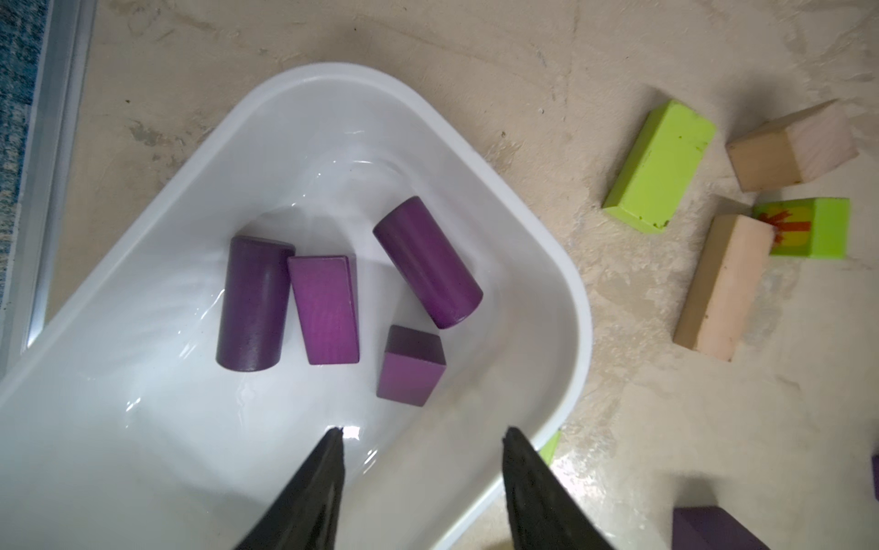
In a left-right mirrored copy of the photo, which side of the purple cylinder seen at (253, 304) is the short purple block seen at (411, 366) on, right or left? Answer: Left.
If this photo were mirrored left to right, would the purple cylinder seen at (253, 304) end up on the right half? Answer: Yes.
